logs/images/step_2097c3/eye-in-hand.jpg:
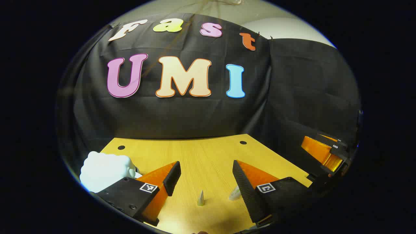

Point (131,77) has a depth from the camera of 46cm.
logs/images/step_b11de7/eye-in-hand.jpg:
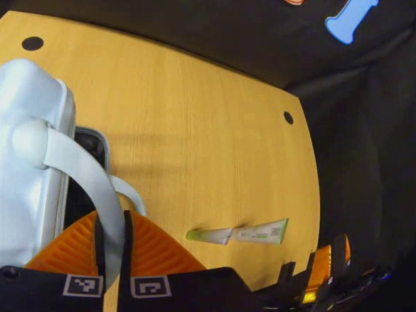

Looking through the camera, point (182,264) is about 9cm away.
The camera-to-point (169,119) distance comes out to 36cm.
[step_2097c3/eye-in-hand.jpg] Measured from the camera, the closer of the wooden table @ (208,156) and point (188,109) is the wooden table @ (208,156).
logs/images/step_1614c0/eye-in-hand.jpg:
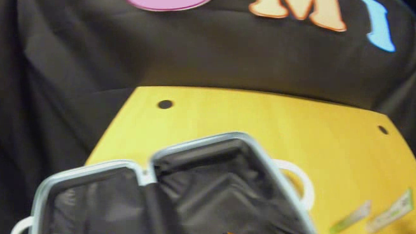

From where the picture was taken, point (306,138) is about 55cm away.
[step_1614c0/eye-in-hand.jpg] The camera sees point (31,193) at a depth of 50cm.
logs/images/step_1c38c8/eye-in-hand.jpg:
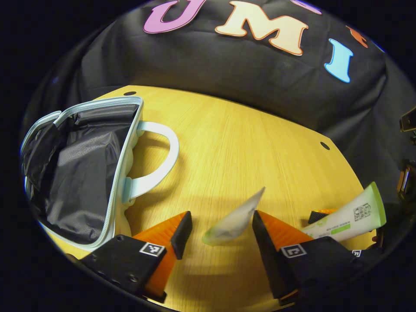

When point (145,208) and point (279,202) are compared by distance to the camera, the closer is point (145,208).
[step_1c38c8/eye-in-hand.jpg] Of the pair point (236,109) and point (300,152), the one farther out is point (236,109).
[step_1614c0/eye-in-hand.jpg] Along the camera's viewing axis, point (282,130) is 57cm out.
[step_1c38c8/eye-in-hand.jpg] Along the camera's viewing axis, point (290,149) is 34cm out.
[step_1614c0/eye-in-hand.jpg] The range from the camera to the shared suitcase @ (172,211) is 31cm.
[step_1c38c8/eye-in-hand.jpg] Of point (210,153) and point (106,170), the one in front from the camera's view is point (106,170).
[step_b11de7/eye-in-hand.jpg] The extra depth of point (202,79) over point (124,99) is 11cm.
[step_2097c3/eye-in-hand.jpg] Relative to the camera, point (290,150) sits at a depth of 59cm.
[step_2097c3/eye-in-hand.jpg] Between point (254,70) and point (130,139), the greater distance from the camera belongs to point (254,70).
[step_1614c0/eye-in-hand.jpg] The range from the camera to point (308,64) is 64cm.
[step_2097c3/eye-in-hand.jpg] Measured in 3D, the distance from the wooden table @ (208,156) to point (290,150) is 65cm.
